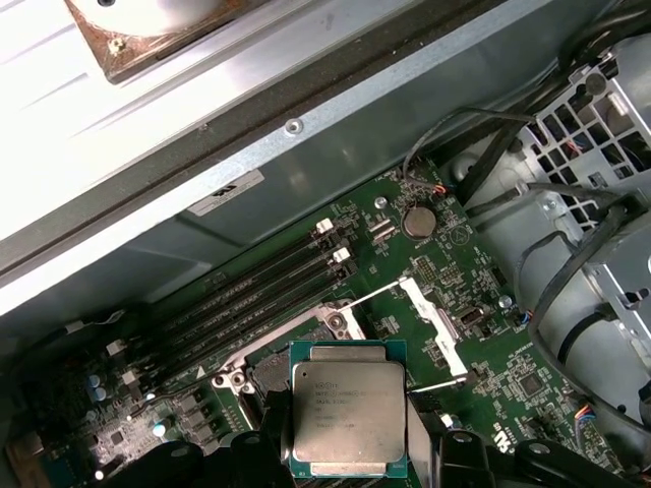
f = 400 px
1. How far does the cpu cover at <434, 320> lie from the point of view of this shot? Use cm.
20.8 cm
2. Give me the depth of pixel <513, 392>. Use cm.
24.9 cm
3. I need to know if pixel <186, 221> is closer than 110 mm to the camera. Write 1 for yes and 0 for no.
0
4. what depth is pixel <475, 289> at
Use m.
0.256 m
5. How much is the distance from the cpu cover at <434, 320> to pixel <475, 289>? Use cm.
6.3 cm
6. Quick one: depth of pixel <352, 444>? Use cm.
14.8 cm
